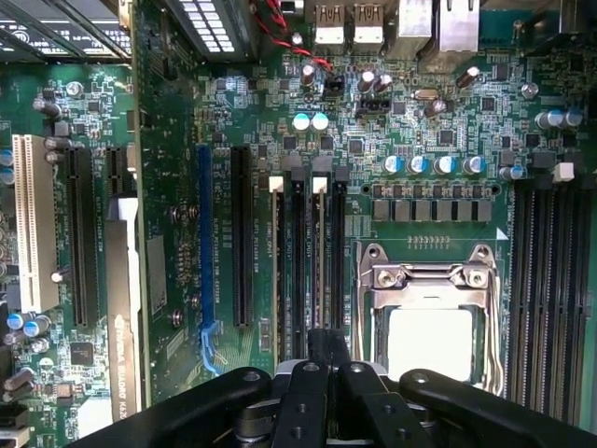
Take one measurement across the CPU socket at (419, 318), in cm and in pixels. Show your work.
Real span ~ 7.5 cm
Opposite edges: (354, 318), (498, 319)
Apparent span = sqrt((498 - 354)**2 + (319 - 318)**2) = 144 px
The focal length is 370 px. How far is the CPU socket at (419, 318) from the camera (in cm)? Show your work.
Distance from the camera = focal length * real span / apparent span = 370 * 7.5 / 144 = 19.3 cm
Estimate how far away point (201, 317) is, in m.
0.182
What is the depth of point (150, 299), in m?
0.123
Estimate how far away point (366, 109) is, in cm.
17.6
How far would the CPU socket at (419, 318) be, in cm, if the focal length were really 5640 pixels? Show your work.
Distance from the camera = focal length * real span / apparent span = 5640 * 7.5 / 144 = 293.8 cm
